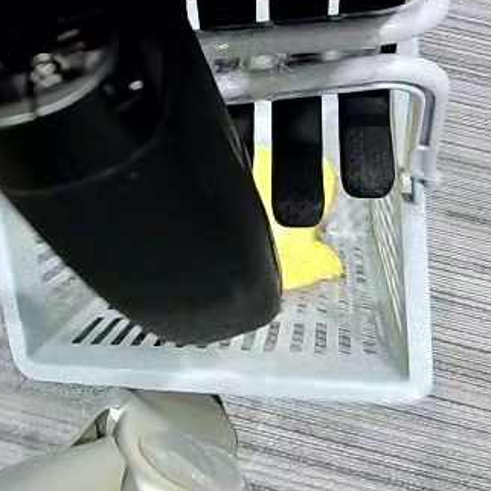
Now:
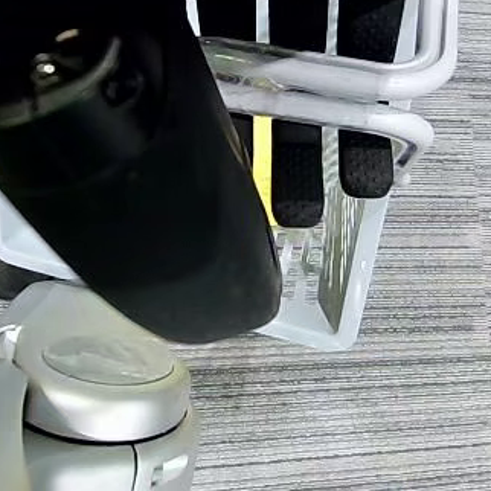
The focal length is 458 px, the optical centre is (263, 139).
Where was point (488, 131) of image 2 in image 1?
out of view
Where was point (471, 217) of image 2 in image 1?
out of view
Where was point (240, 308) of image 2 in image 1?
on the gripper
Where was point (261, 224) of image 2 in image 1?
on the gripper
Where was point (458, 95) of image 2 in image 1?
out of view
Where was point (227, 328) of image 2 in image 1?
on the gripper
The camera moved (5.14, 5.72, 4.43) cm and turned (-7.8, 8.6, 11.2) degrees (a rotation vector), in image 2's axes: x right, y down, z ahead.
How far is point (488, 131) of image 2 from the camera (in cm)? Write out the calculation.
Same point in image 1: out of view, so can't triangulate
Depth ≈ 63.8 cm
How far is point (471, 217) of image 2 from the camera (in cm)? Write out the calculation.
Same point in image 1: out of view, so can't triangulate
Depth ≈ 61.4 cm
